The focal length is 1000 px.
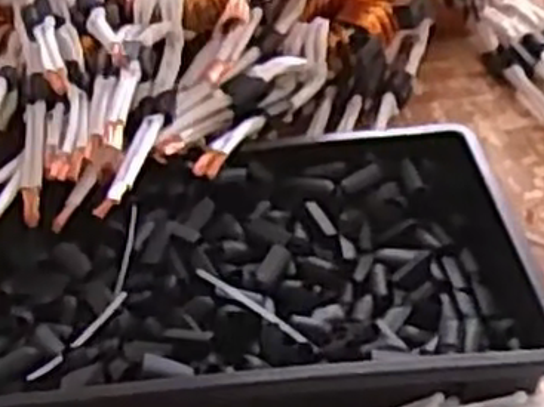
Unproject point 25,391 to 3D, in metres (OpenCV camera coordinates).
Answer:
(-0.147, 0.112, 0.580)

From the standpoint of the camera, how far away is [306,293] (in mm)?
676

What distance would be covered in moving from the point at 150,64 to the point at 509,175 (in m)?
0.302

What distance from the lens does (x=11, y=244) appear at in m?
0.690

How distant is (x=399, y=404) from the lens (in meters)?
0.619

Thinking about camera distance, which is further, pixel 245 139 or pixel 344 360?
pixel 245 139

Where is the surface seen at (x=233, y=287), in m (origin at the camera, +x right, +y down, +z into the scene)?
(-0.026, 0.057, 0.674)

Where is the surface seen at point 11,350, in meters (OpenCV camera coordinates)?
(-0.164, 0.092, 0.614)

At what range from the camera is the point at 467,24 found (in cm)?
98.9

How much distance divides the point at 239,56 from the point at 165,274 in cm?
19.8

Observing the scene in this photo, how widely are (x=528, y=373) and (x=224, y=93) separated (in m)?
0.315

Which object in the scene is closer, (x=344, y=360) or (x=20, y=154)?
(x=344, y=360)

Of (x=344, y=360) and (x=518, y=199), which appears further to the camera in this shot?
(x=518, y=199)

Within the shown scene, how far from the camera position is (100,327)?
2.074 ft

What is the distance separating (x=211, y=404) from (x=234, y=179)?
19.7 centimetres

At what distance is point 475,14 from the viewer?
0.963 metres

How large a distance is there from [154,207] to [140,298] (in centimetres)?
9.0

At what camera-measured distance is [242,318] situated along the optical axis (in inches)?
25.32

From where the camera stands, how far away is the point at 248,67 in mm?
797

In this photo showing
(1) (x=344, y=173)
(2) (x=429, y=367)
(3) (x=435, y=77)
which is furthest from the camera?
(3) (x=435, y=77)

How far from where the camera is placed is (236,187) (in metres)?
0.735

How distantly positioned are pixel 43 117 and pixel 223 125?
14.0 cm

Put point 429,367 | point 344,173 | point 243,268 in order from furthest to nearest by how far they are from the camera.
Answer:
point 344,173 > point 243,268 > point 429,367
